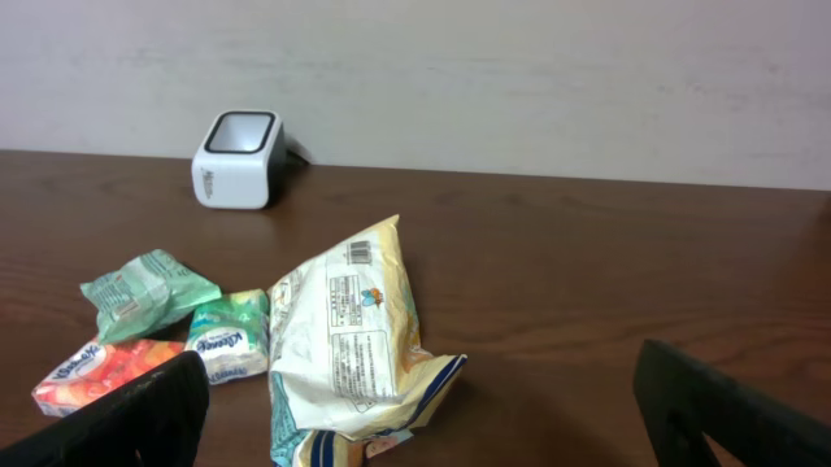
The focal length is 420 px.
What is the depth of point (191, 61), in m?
0.557
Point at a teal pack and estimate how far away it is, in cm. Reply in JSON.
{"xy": [229, 326], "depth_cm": 28.5}
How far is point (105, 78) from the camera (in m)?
0.578
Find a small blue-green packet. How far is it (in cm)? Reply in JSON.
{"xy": [146, 296], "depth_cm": 30.1}
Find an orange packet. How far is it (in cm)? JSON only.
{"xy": [105, 365], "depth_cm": 26.6}
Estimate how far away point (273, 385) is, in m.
0.231
